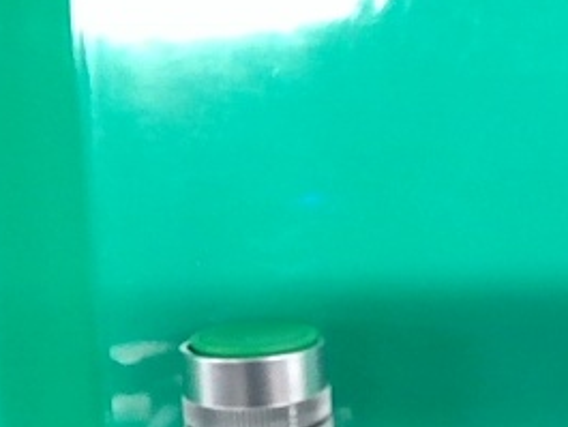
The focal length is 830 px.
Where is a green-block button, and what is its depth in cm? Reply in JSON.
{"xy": [234, 337], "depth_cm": 15.8}
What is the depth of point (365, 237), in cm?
16.7
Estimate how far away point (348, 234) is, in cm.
16.7
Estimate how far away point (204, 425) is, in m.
0.148
